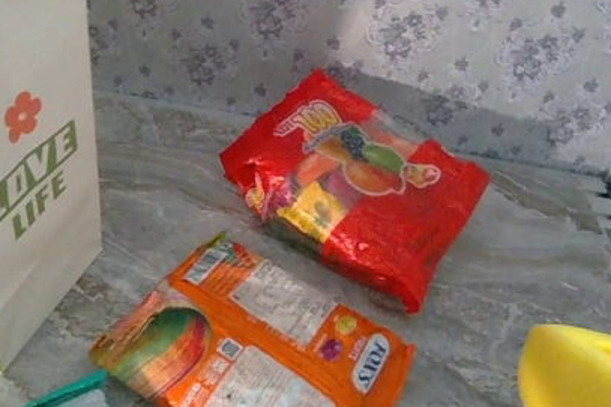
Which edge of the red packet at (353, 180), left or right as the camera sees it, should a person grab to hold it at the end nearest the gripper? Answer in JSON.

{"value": "left"}

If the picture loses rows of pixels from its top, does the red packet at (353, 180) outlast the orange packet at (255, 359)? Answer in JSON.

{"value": "no"}

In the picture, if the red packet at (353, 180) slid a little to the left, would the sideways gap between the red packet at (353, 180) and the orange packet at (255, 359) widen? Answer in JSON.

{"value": "no"}

